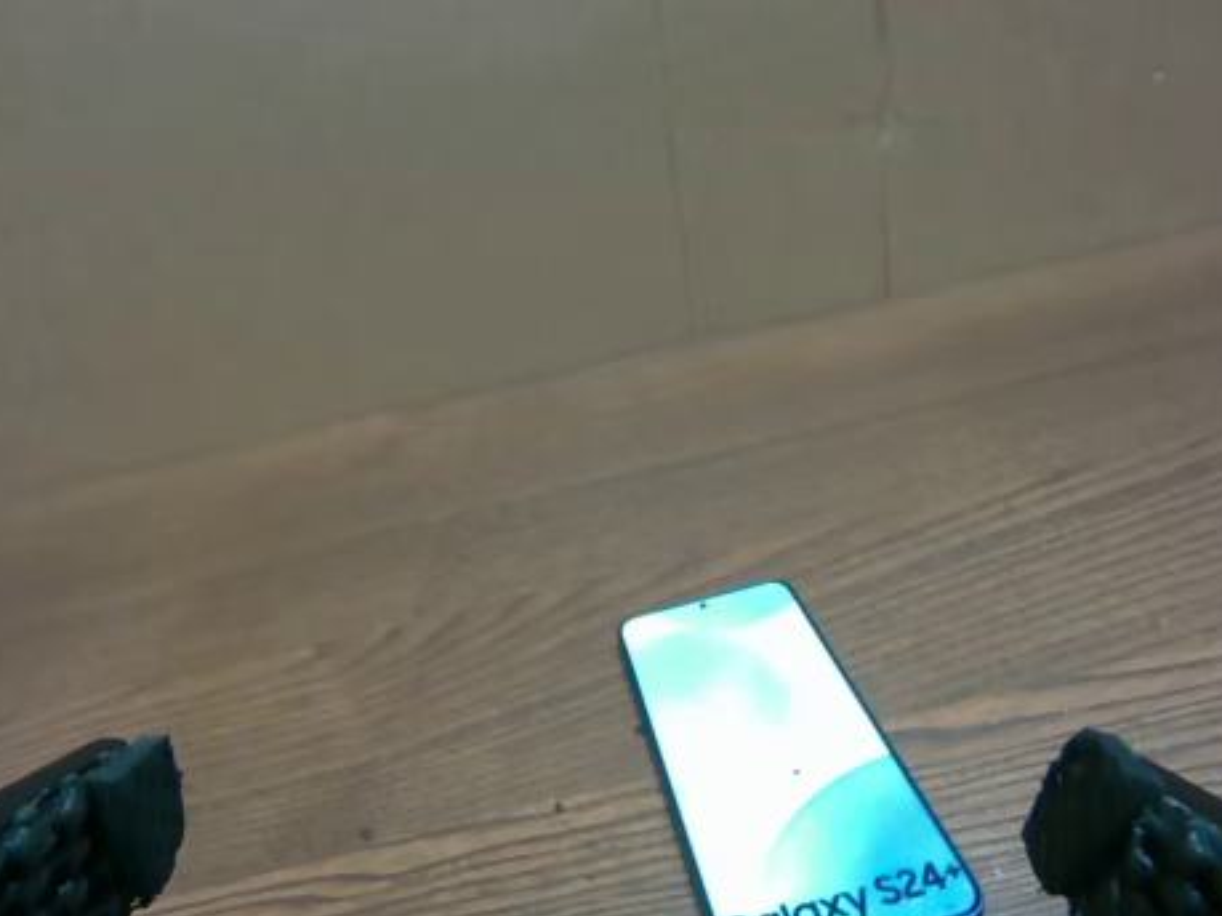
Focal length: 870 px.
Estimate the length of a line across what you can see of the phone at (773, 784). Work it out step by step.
Real span: about 7.4 cm
Edge pixels: (674, 816), (890, 748)
Apparent span = sqrt((890 - 674)^2 + (816 - 748)^2) = 226 px
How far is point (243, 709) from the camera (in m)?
0.372
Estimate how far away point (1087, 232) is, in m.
0.638
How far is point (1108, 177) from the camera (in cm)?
62.1
